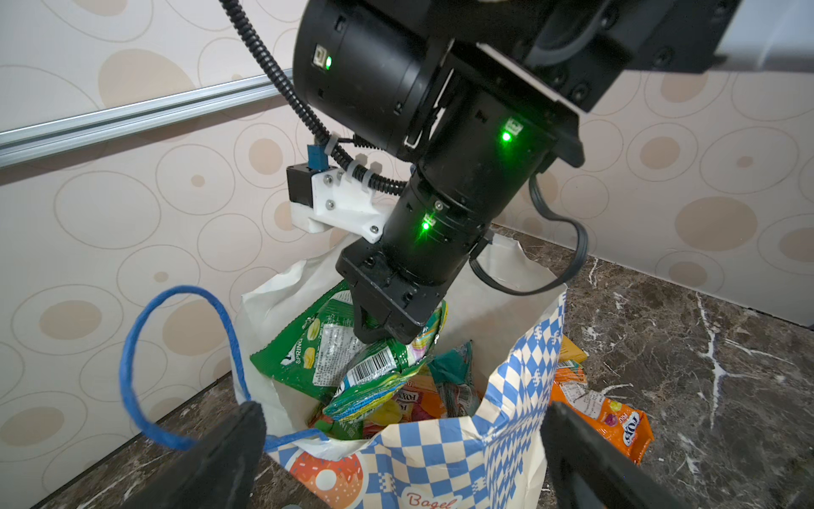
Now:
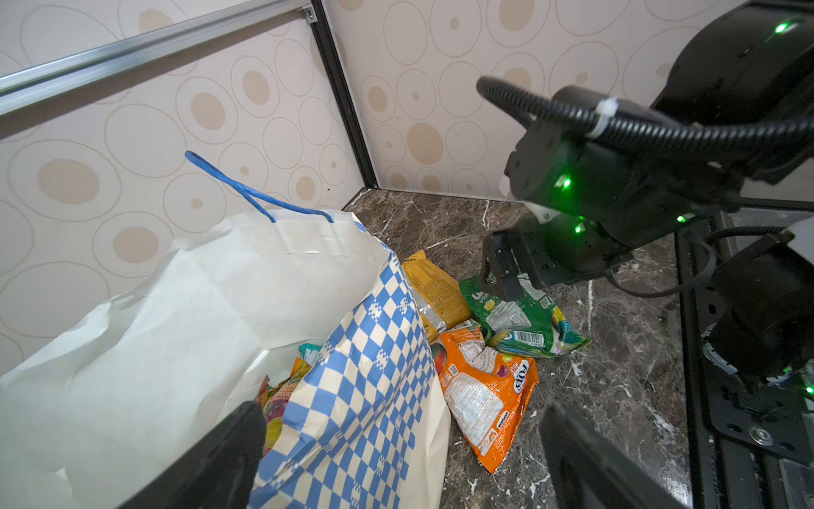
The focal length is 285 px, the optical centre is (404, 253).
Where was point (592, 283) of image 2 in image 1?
[718, 377]
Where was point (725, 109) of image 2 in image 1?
moved
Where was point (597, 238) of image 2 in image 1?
moved
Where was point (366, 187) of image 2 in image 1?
hidden
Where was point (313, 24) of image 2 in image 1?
hidden
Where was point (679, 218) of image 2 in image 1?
moved
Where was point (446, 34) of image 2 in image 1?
hidden
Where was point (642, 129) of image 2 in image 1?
moved
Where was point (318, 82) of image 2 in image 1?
hidden
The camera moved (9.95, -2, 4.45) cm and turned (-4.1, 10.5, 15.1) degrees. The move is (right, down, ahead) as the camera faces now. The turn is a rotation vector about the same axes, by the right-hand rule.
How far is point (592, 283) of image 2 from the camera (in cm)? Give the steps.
In image 1: (718, 377)
Lens distortion: small, but non-square pixels can throw off triangulation
Depth by eye: about 45.3 cm
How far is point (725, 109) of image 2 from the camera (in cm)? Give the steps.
In image 1: it moved, so can't triangulate
Depth by eye: about 15.6 cm
